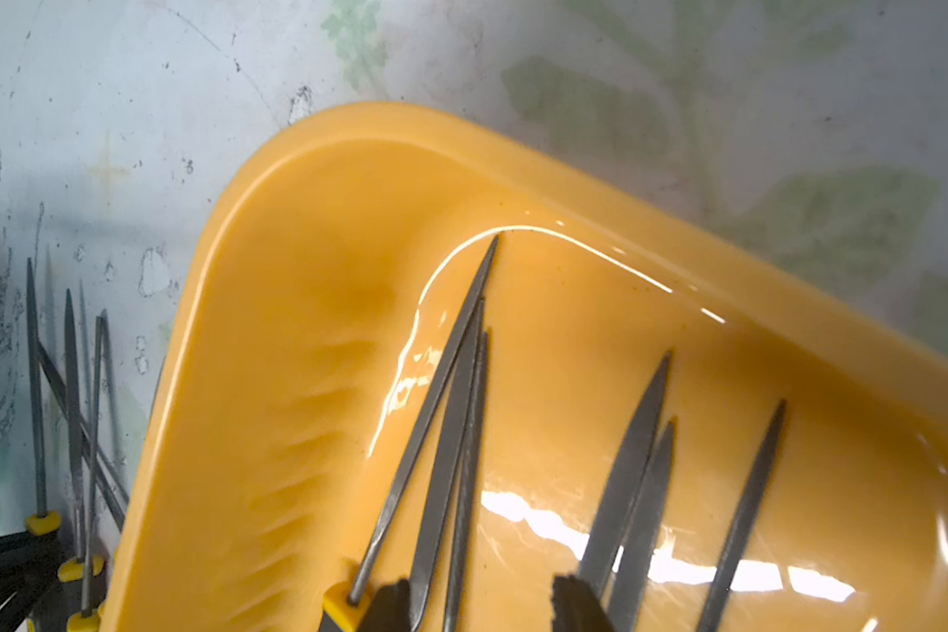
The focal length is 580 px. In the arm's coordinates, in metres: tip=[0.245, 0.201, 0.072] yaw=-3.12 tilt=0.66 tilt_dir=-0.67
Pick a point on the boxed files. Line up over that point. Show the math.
Boxed files: at (626, 481)
Where the gripper would land: (588, 476)
Gap right in the picture ≈ 0.009 m
Gap up in the picture ≈ 0.001 m
Picture right, in the arm's axes = (cos(yaw), sin(yaw)) = (cos(-3.12), sin(-3.12)) = (-1.000, -0.022)
Picture up, in the arm's axes = (-sin(yaw), cos(yaw)) = (0.022, -1.000)
Move = gap right × picture right + gap up × picture up = 0.009 × (-1.000, -0.022) + 0.001 × (0.022, -1.000) = (-0.009, -0.001) m
New position = tip + move = (0.245, 0.201) + (-0.009, -0.001) = (0.236, 0.200) m
Distance to move = √((-0.009)² + (-0.001)²) = 0.009 m
Lined up before moving (within 0.02 m)? 0.009 < 0.02, so yes
